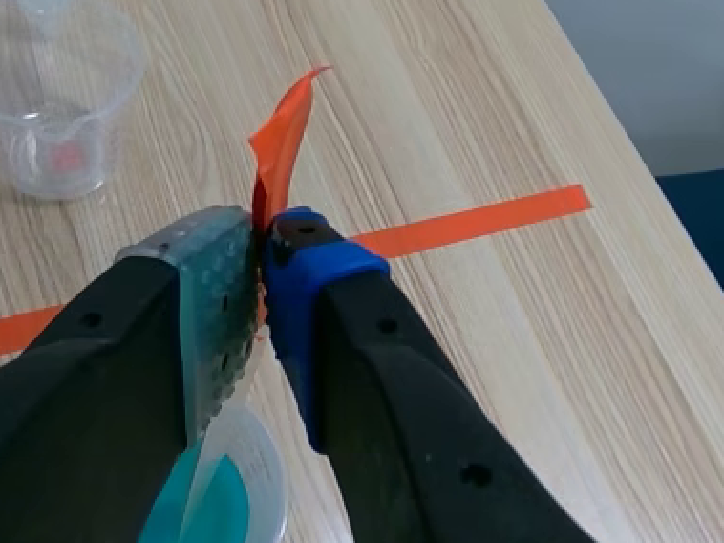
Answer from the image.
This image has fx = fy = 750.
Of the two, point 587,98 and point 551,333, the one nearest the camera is point 551,333.
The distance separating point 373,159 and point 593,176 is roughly 160 mm.
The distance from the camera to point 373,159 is 490 mm.
